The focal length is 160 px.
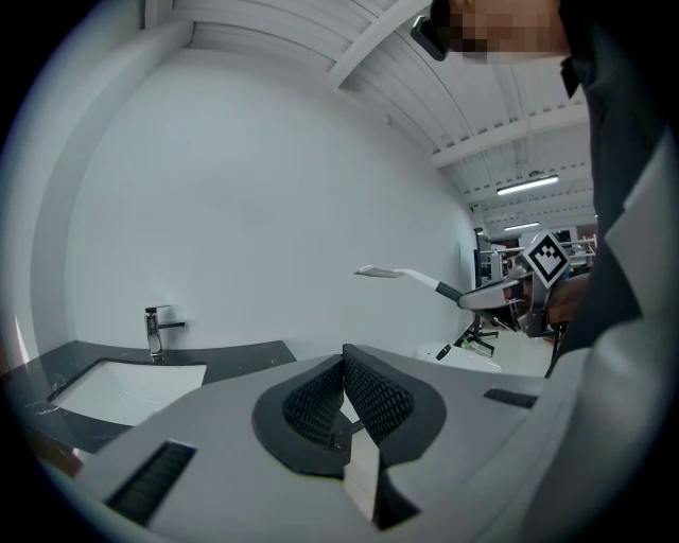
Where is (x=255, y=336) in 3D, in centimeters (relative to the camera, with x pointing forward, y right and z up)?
(58.2, -35.0, -27.0)

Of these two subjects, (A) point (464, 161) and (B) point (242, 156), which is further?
(A) point (464, 161)

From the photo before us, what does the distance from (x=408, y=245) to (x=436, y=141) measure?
1.66 metres

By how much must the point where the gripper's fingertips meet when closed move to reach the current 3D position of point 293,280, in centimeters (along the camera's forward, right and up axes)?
(58.2, -21.8, 1.0)

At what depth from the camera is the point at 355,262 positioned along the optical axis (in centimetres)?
89.5

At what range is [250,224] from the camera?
0.60 m

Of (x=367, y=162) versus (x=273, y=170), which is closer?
(x=273, y=170)

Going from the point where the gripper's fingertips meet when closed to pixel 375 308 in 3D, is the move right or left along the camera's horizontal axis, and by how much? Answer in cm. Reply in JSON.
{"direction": "right", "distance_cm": 20.1}

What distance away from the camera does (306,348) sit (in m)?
0.70

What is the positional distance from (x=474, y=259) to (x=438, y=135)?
160.7 centimetres

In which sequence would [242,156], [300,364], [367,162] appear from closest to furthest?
1. [300,364]
2. [242,156]
3. [367,162]

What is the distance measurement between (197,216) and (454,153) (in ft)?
8.80

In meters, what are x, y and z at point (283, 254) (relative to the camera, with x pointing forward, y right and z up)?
(0.675, -0.249, 0.073)

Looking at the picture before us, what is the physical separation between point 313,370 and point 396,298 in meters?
1.08

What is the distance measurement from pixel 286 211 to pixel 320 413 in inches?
29.42

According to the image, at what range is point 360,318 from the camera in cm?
88.7

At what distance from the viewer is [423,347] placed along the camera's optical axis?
3.675 ft

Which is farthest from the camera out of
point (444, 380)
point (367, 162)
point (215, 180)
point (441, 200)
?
point (441, 200)

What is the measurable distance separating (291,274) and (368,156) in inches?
40.19

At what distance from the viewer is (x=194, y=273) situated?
47.3 cm

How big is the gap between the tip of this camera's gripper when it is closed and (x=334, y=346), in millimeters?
755

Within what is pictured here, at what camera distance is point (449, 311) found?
163.5 cm

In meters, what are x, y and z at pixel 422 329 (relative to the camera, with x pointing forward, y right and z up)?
(1.266, 0.715, -0.513)

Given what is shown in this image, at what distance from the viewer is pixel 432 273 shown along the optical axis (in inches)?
55.60

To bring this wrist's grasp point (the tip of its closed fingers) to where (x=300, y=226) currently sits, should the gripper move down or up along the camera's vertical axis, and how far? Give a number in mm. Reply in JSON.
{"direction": "up", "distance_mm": 262}

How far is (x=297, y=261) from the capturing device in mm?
708

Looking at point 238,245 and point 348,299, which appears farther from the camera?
point 348,299
